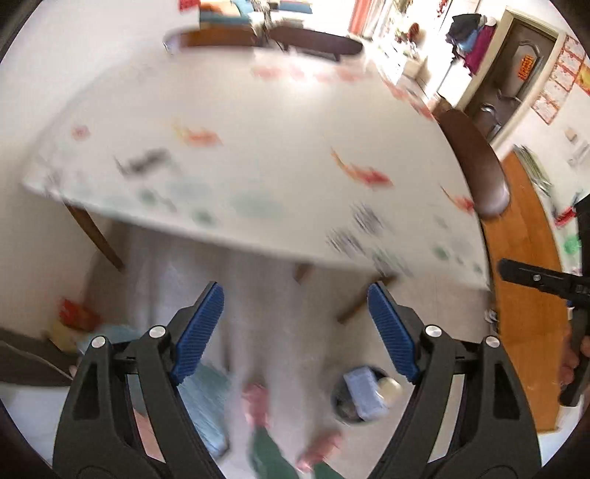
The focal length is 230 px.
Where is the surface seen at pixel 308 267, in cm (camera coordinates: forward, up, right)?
(103.5, -16.0, 5.2)

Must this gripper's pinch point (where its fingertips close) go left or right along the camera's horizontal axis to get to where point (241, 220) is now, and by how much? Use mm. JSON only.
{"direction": "left", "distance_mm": 63}

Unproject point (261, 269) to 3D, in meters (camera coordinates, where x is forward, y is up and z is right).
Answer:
(1.004, -0.165, -0.156)

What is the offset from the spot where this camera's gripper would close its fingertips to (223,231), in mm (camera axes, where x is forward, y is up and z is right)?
(117, 36, -82)

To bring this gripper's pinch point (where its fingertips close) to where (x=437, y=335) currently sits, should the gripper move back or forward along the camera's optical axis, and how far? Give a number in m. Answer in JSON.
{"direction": "back", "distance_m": 0.062}

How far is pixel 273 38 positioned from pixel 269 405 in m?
1.560

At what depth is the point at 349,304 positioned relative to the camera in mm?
999

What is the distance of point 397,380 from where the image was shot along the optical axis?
84.6cm

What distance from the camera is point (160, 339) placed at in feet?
0.216

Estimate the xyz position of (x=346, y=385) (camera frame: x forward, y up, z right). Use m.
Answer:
(0.621, -0.509, 0.166)

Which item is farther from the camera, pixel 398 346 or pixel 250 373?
pixel 250 373

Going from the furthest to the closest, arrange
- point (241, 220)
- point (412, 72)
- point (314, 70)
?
1. point (412, 72)
2. point (314, 70)
3. point (241, 220)

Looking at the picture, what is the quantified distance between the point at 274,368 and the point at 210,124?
0.872 meters

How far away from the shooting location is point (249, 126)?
0.344m

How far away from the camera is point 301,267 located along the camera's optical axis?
1033 mm

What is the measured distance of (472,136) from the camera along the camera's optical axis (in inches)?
17.16

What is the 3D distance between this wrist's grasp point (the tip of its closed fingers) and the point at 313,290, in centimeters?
90.4

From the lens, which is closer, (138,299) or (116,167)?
(116,167)

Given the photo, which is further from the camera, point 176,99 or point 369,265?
point 176,99

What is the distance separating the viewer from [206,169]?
0.935 ft

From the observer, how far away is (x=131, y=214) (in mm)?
234

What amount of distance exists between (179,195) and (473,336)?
1.625m

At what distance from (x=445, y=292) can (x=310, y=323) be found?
0.848 m

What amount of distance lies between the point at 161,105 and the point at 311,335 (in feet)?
3.110

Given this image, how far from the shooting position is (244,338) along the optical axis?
2.772 feet

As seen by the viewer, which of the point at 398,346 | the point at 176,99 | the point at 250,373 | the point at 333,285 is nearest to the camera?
the point at 398,346

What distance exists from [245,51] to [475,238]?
0.807m
